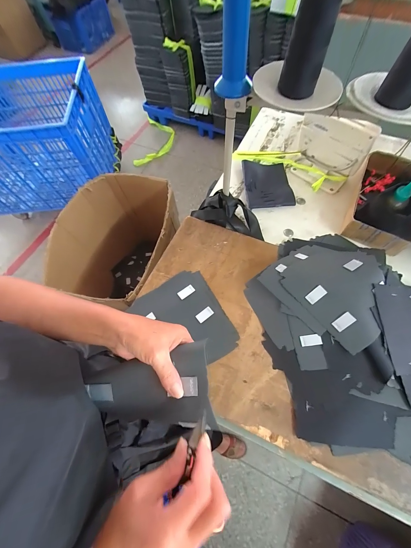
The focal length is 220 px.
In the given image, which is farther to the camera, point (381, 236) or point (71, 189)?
point (71, 189)

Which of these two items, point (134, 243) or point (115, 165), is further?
point (115, 165)

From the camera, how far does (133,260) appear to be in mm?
1375

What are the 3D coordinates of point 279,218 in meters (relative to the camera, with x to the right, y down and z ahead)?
(0.203, -0.150, 0.599)

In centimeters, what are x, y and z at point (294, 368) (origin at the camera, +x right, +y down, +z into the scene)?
(17.2, 18.4, 41.1)

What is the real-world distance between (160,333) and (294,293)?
11.64 inches

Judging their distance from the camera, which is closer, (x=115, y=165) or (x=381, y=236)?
(x=381, y=236)

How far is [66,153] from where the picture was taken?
1431mm

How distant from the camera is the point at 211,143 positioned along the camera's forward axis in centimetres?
215.5

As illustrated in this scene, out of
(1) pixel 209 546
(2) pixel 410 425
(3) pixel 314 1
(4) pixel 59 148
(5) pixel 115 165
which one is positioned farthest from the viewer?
(5) pixel 115 165

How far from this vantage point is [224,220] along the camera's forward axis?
0.578m

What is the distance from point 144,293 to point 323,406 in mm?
426

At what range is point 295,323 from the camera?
1.405 feet

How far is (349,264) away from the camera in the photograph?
0.441 m

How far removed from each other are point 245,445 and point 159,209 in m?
1.204

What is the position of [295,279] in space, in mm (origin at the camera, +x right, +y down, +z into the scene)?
(183, 12, 438)

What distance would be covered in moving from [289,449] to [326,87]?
0.580 metres

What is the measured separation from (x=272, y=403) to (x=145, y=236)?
3.695ft

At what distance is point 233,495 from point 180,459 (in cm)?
111.9

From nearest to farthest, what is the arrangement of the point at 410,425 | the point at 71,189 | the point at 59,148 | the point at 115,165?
the point at 410,425
the point at 59,148
the point at 71,189
the point at 115,165

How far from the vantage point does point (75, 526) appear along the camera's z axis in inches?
7.45

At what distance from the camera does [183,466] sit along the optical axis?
197 mm

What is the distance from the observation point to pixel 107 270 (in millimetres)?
1390
